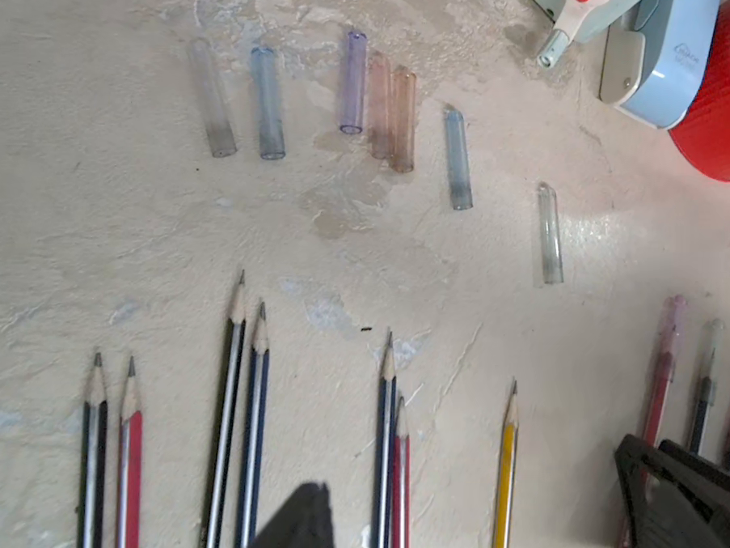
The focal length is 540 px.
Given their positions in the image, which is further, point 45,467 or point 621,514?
point 621,514

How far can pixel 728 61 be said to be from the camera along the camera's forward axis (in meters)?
0.256

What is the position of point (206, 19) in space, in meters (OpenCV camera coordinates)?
(-0.066, -0.103, 0.245)

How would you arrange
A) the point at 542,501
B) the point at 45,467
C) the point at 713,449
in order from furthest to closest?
the point at 713,449, the point at 542,501, the point at 45,467

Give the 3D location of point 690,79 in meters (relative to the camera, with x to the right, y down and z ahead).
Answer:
(0.174, -0.098, 0.254)

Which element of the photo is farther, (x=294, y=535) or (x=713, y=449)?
(x=713, y=449)

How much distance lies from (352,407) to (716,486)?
16.3 centimetres

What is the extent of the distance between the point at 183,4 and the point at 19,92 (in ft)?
0.220

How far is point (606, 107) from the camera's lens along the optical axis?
0.291m

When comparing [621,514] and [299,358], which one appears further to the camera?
[621,514]

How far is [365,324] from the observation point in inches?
9.68

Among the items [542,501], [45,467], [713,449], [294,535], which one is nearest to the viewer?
[294,535]

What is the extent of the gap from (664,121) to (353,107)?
6.79 inches

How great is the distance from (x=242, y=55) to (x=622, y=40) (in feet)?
0.683

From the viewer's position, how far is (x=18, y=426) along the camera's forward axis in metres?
0.219

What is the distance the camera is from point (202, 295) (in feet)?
0.768

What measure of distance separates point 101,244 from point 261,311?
0.061 meters

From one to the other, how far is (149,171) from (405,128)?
107mm

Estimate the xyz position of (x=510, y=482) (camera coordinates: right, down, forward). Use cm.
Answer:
(6.7, 8.8, 25.0)

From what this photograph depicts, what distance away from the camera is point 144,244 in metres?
0.231

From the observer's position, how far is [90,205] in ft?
0.752

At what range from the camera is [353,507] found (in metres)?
0.237

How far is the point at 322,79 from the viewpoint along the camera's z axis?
0.254 meters
